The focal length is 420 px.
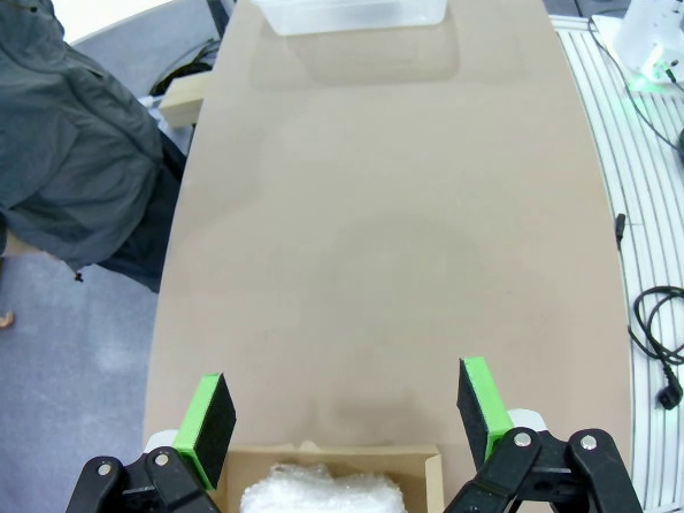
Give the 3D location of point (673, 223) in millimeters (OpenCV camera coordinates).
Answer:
(579, -59, 568)

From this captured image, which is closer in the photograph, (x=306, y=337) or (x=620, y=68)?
(x=306, y=337)

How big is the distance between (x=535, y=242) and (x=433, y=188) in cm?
14.4

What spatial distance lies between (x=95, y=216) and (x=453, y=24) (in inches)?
26.57

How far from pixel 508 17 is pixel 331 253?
51.5cm

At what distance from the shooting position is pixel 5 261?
184.9cm

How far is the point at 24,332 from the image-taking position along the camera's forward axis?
167.1 centimetres

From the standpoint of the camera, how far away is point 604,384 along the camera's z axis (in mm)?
400

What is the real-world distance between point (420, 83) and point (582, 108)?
24.8 cm

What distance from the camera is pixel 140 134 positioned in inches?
26.93

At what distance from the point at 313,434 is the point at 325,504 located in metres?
0.111

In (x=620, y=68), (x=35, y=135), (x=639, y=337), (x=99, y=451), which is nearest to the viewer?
(x=35, y=135)

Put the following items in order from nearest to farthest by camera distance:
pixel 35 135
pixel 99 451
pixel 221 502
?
pixel 221 502 → pixel 35 135 → pixel 99 451

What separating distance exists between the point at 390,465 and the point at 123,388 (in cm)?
147.1

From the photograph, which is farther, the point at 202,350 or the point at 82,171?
the point at 82,171

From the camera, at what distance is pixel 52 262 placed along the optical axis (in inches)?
69.69

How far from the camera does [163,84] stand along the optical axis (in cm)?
185.6

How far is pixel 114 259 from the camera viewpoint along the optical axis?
714 millimetres

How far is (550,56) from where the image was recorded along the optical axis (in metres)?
0.560

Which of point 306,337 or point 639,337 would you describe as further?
point 639,337

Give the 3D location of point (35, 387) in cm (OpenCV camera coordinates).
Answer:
(-148.2, 62.7, 156.6)

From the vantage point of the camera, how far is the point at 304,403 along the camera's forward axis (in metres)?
0.454

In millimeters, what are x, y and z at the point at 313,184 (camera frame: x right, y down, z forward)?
(-38, -95, 546)
